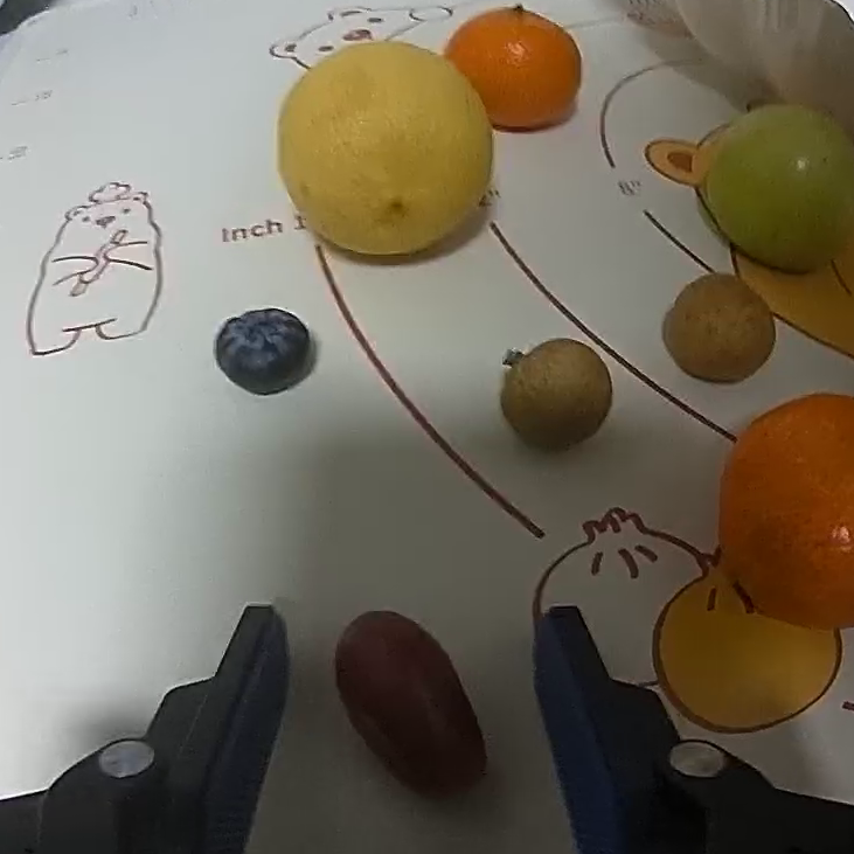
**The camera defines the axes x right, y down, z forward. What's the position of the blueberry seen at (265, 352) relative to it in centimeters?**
(-3.1, -2.0, 15.3)

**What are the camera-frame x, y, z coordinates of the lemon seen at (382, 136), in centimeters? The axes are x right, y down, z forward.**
(-0.6, -6.7, 14.8)

